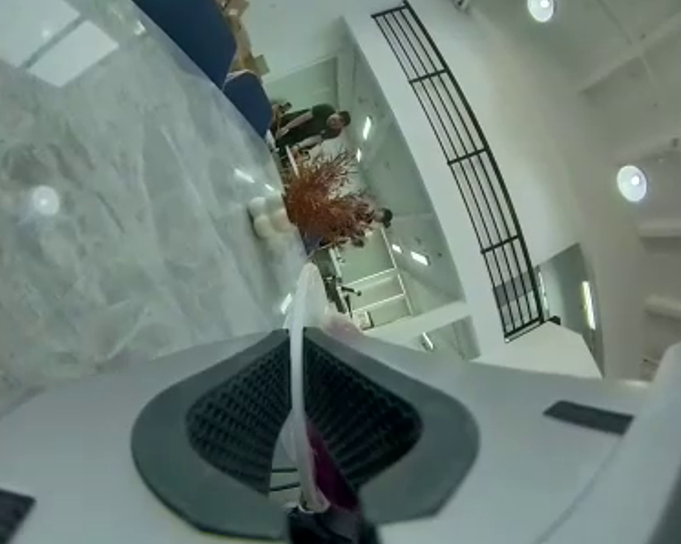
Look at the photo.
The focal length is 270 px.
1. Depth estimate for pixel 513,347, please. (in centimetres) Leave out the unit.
430.2
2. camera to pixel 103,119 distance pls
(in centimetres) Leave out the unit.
17.5
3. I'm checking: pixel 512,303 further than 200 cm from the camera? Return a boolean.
True
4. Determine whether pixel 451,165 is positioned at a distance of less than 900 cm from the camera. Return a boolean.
True
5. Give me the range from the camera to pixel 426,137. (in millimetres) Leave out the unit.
3988
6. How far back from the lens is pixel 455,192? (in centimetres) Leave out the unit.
412.4
